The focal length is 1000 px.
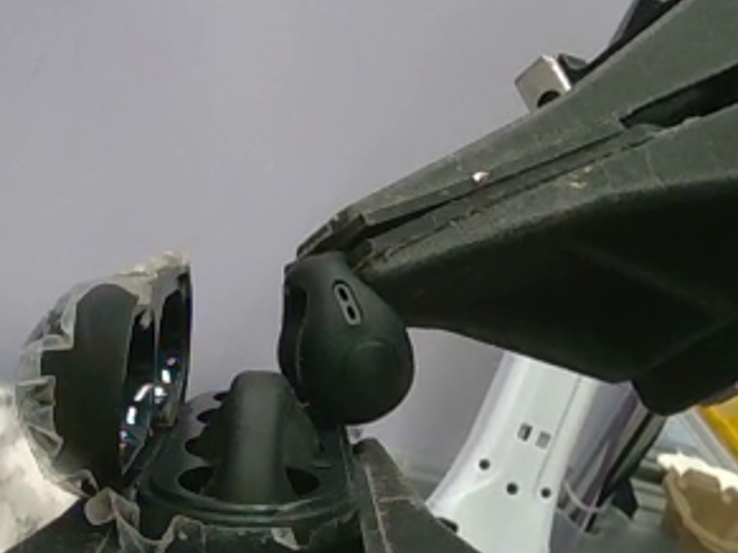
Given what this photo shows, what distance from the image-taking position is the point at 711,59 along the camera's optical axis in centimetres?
15.1

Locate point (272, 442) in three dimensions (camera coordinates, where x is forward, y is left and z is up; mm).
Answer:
(104, 10, -18)

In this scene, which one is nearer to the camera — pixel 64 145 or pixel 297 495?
pixel 297 495

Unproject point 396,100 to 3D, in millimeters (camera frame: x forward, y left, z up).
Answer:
(703, -18, 122)

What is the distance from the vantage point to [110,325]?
0.318 feet

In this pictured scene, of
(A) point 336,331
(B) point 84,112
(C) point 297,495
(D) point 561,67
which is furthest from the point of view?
(B) point 84,112

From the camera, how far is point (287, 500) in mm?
98

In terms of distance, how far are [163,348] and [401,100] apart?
60.9 cm

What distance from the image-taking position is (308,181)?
28.38 inches

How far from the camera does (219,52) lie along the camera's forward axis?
2.189ft

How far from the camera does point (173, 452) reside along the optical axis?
110 millimetres

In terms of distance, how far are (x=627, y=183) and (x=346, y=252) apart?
4.1cm

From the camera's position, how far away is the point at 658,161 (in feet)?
0.474

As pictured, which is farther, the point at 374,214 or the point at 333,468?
the point at 374,214

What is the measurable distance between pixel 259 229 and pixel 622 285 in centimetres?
57.4

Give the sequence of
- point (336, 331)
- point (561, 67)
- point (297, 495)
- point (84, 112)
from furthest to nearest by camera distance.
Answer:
point (84, 112), point (561, 67), point (336, 331), point (297, 495)

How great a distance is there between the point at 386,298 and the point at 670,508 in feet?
2.740

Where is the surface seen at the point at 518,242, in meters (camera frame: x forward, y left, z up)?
(0.142, -0.021, 0.005)

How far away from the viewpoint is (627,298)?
178mm

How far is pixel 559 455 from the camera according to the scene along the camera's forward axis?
51.2 centimetres

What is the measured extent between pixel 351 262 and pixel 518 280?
0.031 metres

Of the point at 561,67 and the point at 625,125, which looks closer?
the point at 625,125

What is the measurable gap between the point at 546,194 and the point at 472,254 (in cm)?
1.4
